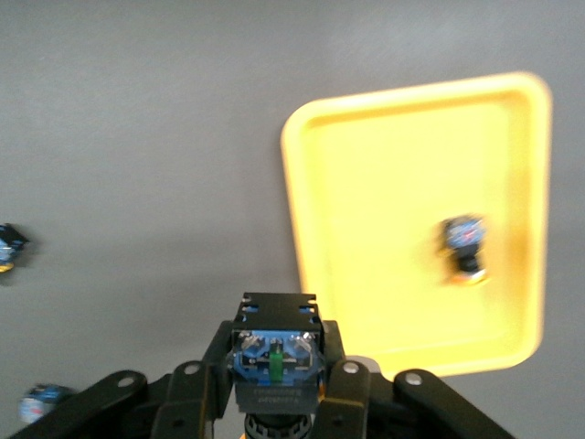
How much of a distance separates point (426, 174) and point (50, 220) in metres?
0.432

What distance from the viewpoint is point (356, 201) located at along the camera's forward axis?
398 millimetres

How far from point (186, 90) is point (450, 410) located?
0.370m

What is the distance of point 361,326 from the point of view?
43.8 centimetres

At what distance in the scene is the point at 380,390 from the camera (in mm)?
113

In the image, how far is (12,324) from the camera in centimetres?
43.9

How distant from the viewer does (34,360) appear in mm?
452

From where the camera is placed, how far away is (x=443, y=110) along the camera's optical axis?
1.229 feet

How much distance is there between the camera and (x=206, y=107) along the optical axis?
37.6cm

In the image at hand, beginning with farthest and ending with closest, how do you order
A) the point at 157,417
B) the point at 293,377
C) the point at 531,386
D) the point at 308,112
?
the point at 531,386 > the point at 308,112 > the point at 293,377 > the point at 157,417

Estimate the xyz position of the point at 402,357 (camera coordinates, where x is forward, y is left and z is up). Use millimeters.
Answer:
(443, -136, -171)

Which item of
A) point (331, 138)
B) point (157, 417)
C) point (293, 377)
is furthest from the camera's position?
point (331, 138)

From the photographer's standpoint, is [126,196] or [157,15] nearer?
[157,15]

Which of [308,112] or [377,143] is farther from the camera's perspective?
[377,143]

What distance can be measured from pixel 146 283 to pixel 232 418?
0.220 metres

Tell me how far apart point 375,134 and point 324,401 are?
32.8cm

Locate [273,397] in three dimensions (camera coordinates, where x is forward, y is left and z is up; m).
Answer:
(0.136, 0.008, -0.068)

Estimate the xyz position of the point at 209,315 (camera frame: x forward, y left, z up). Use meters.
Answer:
(0.438, 0.106, -0.118)

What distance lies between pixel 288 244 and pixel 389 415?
1.031 ft

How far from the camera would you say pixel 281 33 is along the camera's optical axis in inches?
14.09

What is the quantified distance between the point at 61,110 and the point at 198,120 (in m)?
0.147

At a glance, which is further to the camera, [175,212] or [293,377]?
[175,212]

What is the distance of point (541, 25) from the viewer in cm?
35.7
